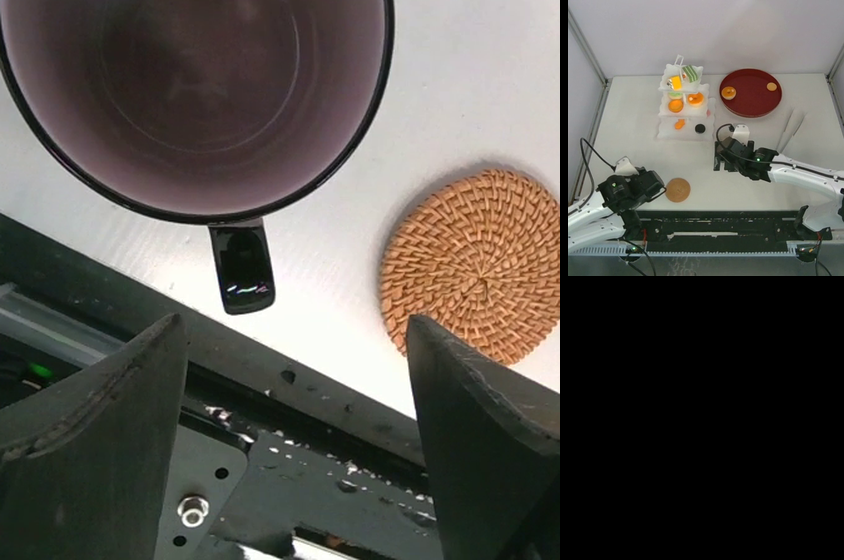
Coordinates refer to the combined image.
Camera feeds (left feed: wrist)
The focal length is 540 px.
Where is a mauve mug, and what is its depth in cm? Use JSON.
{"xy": [192, 87], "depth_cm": 20.5}
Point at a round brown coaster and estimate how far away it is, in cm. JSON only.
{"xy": [478, 265], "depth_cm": 24.8}
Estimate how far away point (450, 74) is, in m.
0.23
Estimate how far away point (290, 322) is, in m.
0.24
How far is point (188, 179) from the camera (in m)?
0.16
